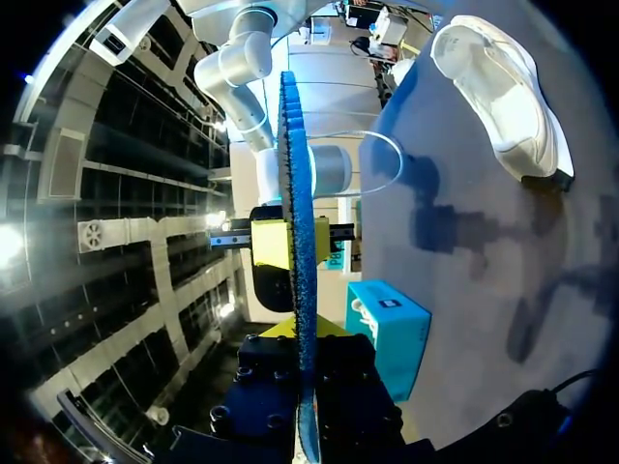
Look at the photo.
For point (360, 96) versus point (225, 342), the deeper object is point (225, 342).
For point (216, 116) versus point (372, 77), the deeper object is point (216, 116).
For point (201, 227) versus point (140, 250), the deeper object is point (201, 227).
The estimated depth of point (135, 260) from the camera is 12.1 feet.
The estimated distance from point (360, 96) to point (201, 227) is 20.5 feet.
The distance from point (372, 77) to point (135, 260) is 19.6 feet.
